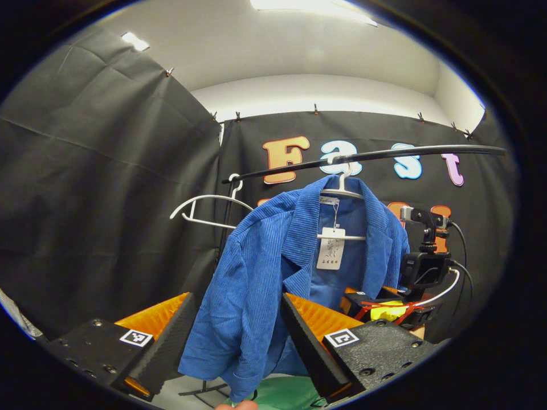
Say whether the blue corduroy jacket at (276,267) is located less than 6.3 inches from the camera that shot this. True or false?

false

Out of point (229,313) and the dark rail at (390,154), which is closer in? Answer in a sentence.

Of point (229,313) and the dark rail at (390,154), the lower depth value goes to point (229,313).

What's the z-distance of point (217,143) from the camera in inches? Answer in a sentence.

Measured from the camera, point (217,143) is 44.1 inches away.

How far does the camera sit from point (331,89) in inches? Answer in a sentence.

Point (331,89) appears at a camera distance of 62.2 inches.

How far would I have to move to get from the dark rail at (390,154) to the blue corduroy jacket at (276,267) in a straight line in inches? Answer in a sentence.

A straight line from the dark rail at (390,154) to the blue corduroy jacket at (276,267) would be 12.9 inches long.

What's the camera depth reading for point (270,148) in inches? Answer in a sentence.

The distance between the lens and point (270,148) is 40.7 inches.

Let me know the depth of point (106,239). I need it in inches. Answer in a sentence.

Point (106,239) lies at roughly 15.8 inches from the camera.

